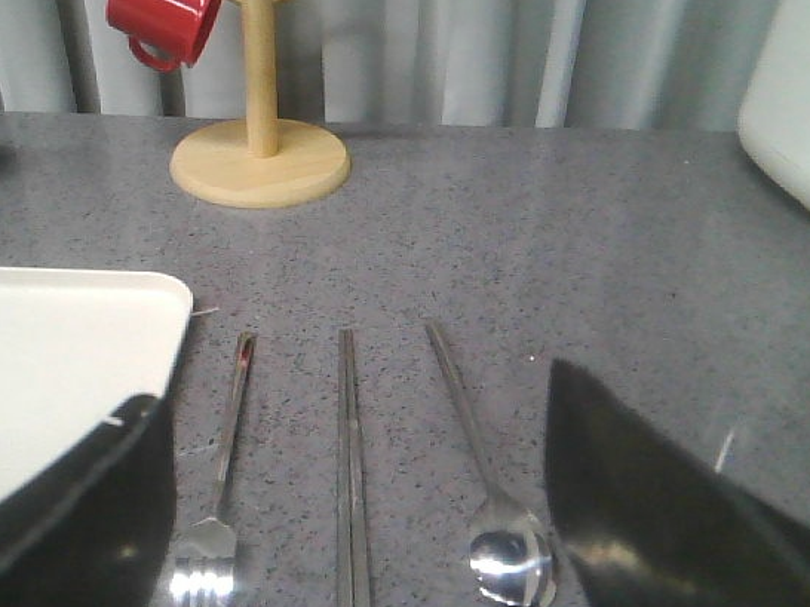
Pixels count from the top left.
<question>If something struck the fork at [203, 573] on its right as seen in the photo, would the fork at [203, 573] move toward the edge or the middle of the frame?</question>
<answer>The edge.</answer>
<question>Would cropping away the right half of this picture keep the part of the white plate at [6, 362] in view?</question>
<answer>Yes.</answer>
<question>Camera's view: is leftward or rightward the way to push the spoon at [511, 555] so it ends up touching the fork at [203, 573]?</question>
<answer>Leftward.</answer>
<question>Which of right or left would make the claim 'the spoon at [511, 555] isn't on the gripper's ___' a lie, judging by the camera view?</question>
<answer>Right.</answer>
